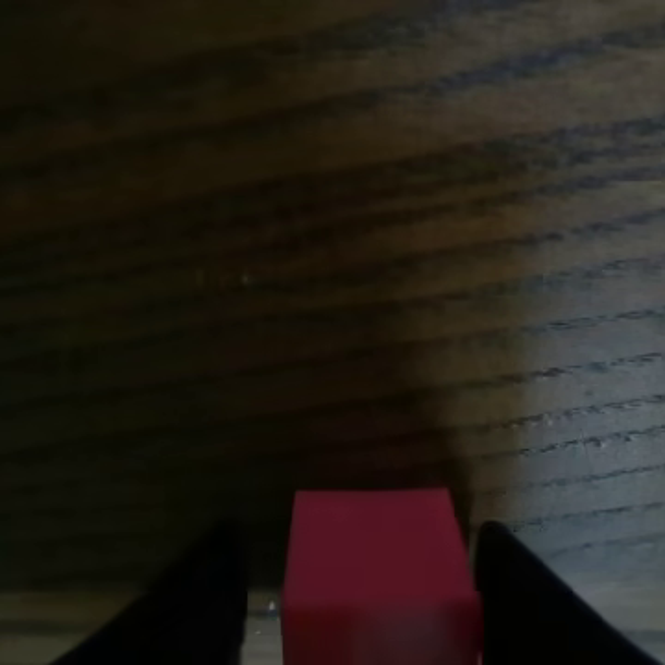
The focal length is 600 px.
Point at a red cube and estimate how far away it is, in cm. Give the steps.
Pixel: (379, 593)
Endpoints: (287, 577), (470, 577)
Size in pixels = 470 - 287 = 183 px
Real size ≈ 2.4 cm
Depth = focal length · real size / size in pixels = 600 · 2.4 / 183 = 7.9 cm
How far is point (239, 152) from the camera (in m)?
0.086
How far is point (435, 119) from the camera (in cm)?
8.6
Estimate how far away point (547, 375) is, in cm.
9.7
